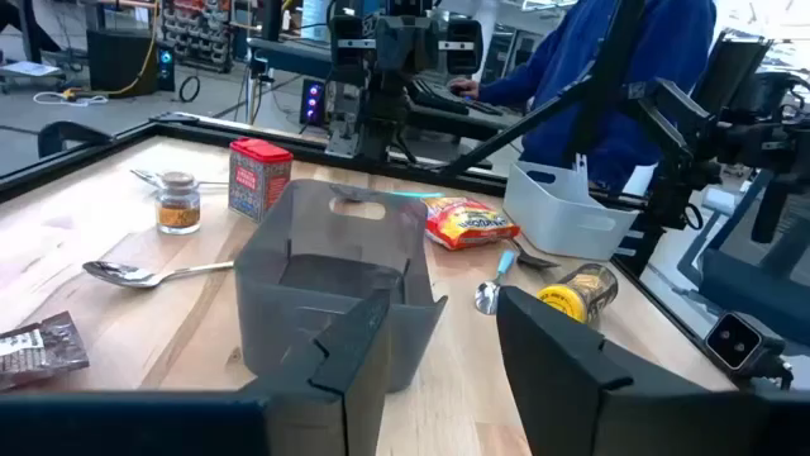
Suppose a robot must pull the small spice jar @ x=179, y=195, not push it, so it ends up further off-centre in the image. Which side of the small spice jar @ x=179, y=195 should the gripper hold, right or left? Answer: left
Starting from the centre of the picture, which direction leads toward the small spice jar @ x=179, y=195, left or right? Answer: left
